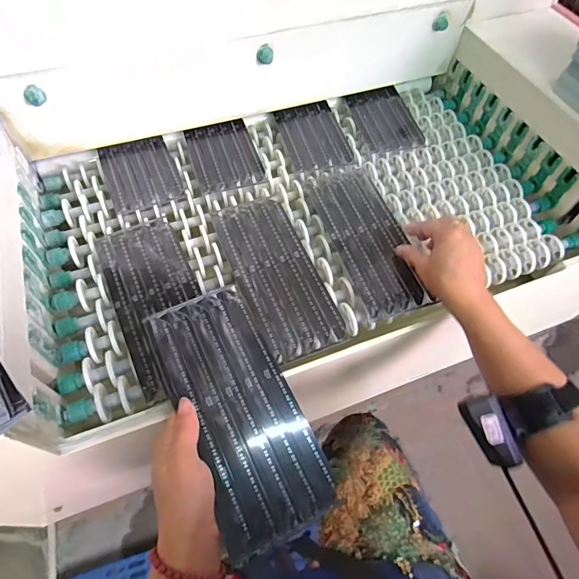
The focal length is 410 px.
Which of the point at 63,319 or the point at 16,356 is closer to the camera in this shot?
the point at 16,356

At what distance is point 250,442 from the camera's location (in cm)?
36.8

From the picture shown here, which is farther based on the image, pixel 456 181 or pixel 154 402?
pixel 456 181

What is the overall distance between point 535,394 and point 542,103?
430 mm

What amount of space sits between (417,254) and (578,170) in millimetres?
282

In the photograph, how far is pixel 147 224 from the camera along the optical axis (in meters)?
0.54

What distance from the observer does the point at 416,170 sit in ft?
2.08

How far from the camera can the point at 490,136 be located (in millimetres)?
688

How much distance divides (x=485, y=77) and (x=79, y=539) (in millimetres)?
1504

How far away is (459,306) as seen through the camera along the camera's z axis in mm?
438

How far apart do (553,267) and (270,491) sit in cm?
47.9

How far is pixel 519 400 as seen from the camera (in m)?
0.41

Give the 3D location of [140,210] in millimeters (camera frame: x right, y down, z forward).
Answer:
(-206, -109, 559)

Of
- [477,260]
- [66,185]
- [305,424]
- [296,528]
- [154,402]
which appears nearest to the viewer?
[296,528]

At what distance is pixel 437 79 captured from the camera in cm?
76.1

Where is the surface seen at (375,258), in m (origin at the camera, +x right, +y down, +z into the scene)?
(0.109, -0.040, 0.527)

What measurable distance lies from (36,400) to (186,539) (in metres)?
0.19

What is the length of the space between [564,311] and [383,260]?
52.5cm

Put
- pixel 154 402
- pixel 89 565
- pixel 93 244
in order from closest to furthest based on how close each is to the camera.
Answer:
pixel 154 402 → pixel 93 244 → pixel 89 565

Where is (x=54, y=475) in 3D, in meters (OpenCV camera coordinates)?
(-0.331, 0.261, 0.578)

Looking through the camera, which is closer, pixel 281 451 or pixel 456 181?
pixel 281 451

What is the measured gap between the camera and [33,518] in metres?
0.54

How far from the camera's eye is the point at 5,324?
14.28 inches
